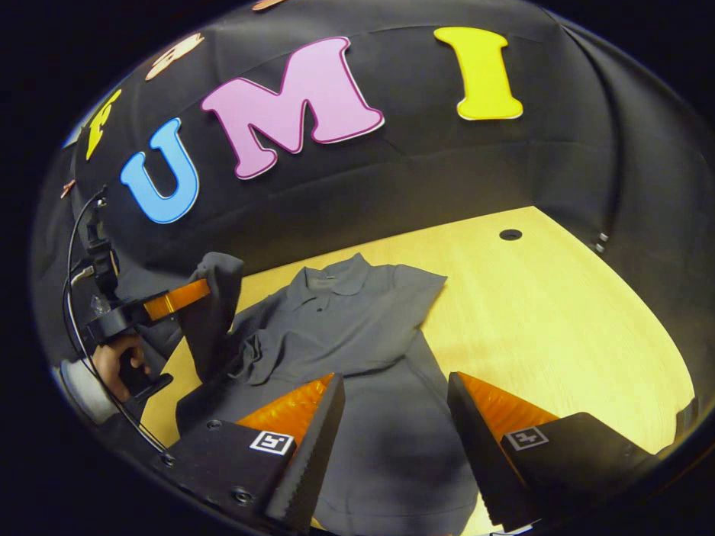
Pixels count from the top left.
Input: From the grey collared shirt at (359, 328), how far is the wooden table at (558, 320)?
Options: 14.7cm | 31.5cm | 6.8cm | 67.6cm
Output: 31.5cm
Input: Find the depth of the wooden table at (558, 320).
Options: 25.5cm | 14.3cm
Output: 25.5cm
Input: How far does the grey collared shirt at (359, 328) lie from the point of view of this shot?
Options: 11.0cm | 39.4cm | 20.8cm
Output: 39.4cm
Input: How far off is point (444, 426) from point (586, 335)?
Options: 14.4cm | 8.8cm | 23.6cm
Output: 23.6cm
Input: Okay, point (285, 257) versus point (586, 335): which one's closer to the camera?
Options: point (586, 335) | point (285, 257)
Output: point (586, 335)
Input: Determine the distance from point (413, 431) to point (285, 257).
Options: 31.9cm | 124.9cm | 63.2cm | 16.2cm
Output: 63.2cm
Input: If I'm looking through this camera, how far away is point (383, 261)?
Options: 92.8cm | 57.6cm
Output: 57.6cm
